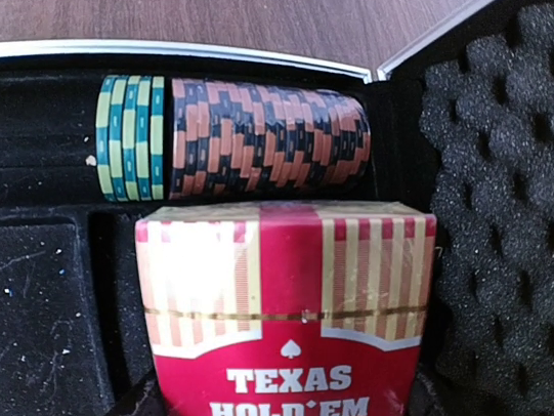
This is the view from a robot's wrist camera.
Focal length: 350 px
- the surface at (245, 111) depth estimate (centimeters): 10.0
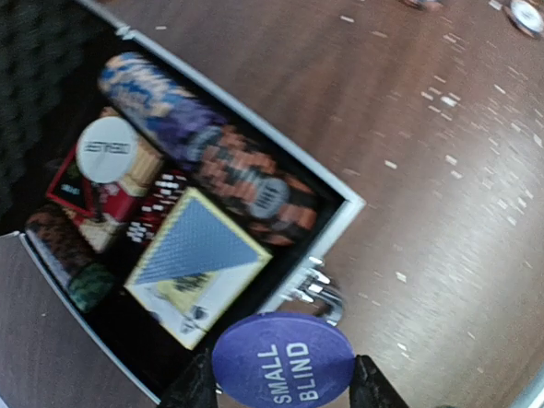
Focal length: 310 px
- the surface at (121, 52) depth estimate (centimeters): 18.7
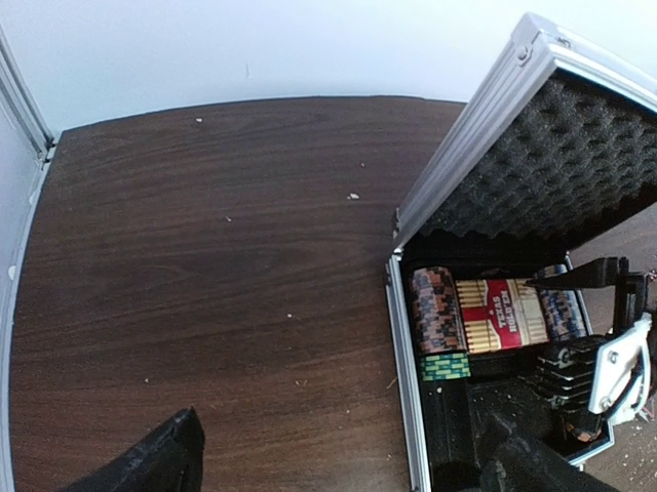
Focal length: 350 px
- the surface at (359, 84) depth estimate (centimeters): 43.6
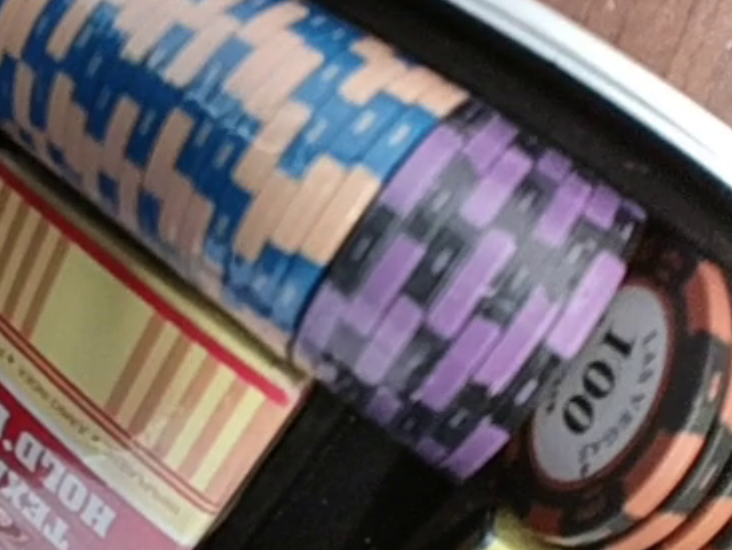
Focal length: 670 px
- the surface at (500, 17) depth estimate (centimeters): 7.1
